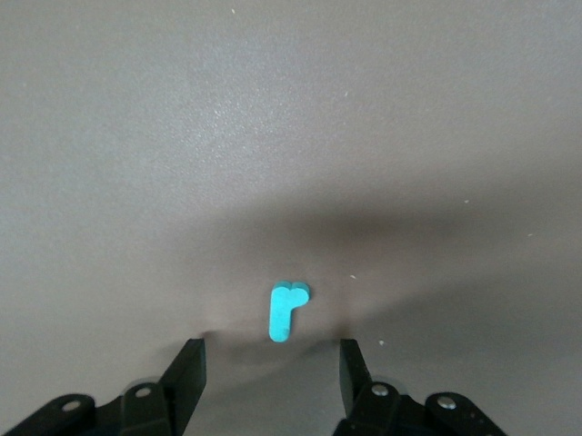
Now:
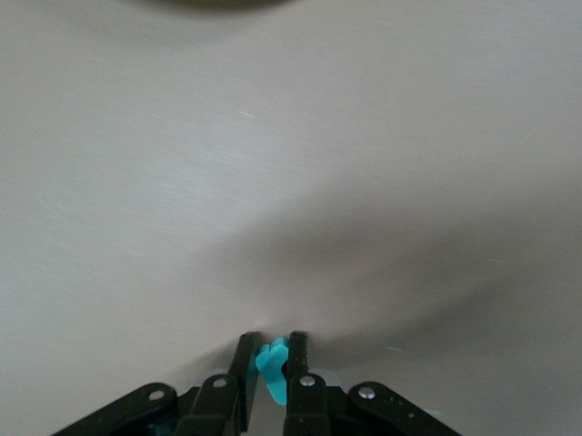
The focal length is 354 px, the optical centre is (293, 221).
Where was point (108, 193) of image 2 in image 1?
[76, 79]
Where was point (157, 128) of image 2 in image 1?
[135, 13]
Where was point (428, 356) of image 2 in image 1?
[385, 287]
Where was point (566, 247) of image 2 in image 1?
[537, 195]
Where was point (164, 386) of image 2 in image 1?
on the gripper
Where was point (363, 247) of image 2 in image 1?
[335, 169]
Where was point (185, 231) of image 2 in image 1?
[154, 129]
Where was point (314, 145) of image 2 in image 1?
[299, 54]
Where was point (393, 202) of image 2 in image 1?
[373, 126]
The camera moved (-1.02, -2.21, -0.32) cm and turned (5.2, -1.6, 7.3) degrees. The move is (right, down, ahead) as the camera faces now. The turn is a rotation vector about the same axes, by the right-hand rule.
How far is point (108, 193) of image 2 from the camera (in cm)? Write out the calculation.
Match in image 1: (76, 79)
Lens distortion: small
Corrected for the turn = (76, 79) rotated by (-5.2, 1.6, -7.3) degrees = (82, 143)
Parallax in y = 143 - 193 = -50 px
Pixels from centre = 143 - 221 = -78 px
Depth = (focal length × move down - pixels from centre × move ahead) / parallax = (354 × (-2.21) - (-78) × (-0.32)) / (-50) = (-782.34 - 24.96) / (-50) = -807.3 / (-50) = 16.1 cm
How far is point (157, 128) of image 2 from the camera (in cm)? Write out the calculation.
Match in image 1: (135, 13)
Lens distortion: small
Corrected for the turn = (135, 13) rotated by (-5.2, 1.6, -7.3) degrees = (132, 76)
Parallax in y = 76 - 128 = -52 px
Pixels from centre = 76 - 221 = -145 px
Depth = (focal length × move down - pixels from centre × move ahead) / parallax = (354 × (-2.21) - (-145) × (-0.32)) / (-52) = (-782.34 - 46.4) / (-52) = -828.74 / (-52) = 15.9 cm
